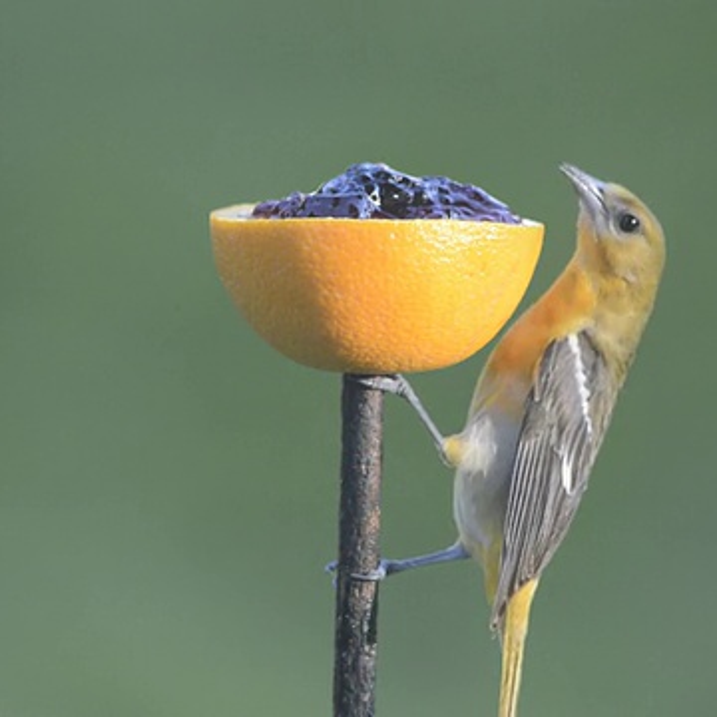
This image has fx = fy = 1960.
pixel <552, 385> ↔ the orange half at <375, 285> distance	14.2 centimetres.
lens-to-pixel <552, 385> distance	57.9 centimetres.
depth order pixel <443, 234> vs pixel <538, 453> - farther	Pixel <538, 453>.
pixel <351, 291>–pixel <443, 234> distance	2.5 centimetres.
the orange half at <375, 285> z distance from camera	44.9 centimetres.
